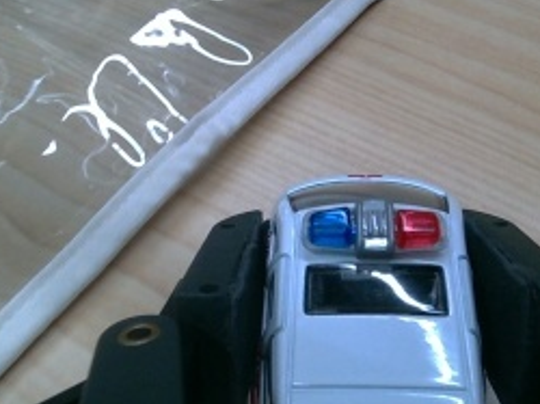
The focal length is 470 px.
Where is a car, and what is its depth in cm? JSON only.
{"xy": [370, 389], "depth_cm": 6.6}
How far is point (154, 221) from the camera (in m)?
0.128
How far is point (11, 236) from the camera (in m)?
0.126
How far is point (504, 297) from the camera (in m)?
0.074
